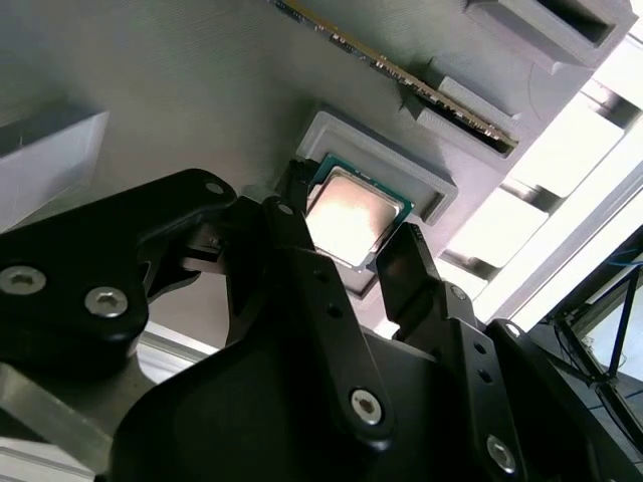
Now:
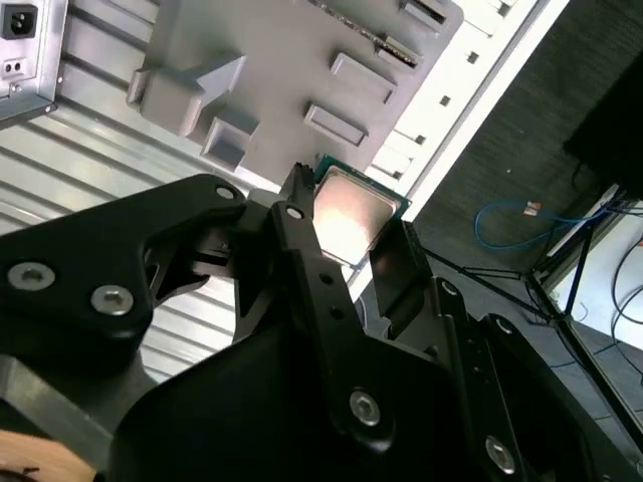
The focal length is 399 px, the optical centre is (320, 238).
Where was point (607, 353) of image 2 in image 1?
[640, 397]
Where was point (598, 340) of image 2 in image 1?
[632, 385]
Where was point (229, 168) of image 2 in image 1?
hidden
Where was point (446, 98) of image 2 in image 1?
[550, 198]
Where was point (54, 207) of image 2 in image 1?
out of view
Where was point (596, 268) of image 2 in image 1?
[640, 310]
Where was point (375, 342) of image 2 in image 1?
on the gripper
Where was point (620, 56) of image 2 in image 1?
out of view
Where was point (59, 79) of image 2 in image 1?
out of view
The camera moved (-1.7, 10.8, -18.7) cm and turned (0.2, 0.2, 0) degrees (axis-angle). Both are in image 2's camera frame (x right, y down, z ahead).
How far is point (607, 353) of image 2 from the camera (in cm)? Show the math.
In image 1: (640, 397)
Lens distortion: small
Corrected for the turn = (640, 397) rotated by (-0.2, -0.2, 0) degrees = (638, 398)
Disparity in y = 398 - 353 = 45 px
Pixels from centre = 398 - 238 = 160 px
Depth = (focal length · move down - pixels from centre · move ahead) / disparity = (399 · 10.8 - 160 · (-18.7)) / 45 = (4309.2 - (-2992)) / 45 = 7301.2 / 45 = 162.2 cm
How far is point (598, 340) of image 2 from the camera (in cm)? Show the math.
In image 1: (632, 385)
Lens distortion: small
Corrected for the turn = (632, 385) rotated by (-0.2, -0.2, 0) degrees = (630, 386)
Disparity in y = 386 - 340 = 46 px
Pixels from centre = 386 - 238 = 148 px
Depth = (focal length · move down - pixels from centre · move ahead) / disparity = (399 · 10.8 - 148 · (-18.7)) / 46 = (4309.2 - (-2767.6)) / 46 = 7076.8 / 46 = 153.8 cm
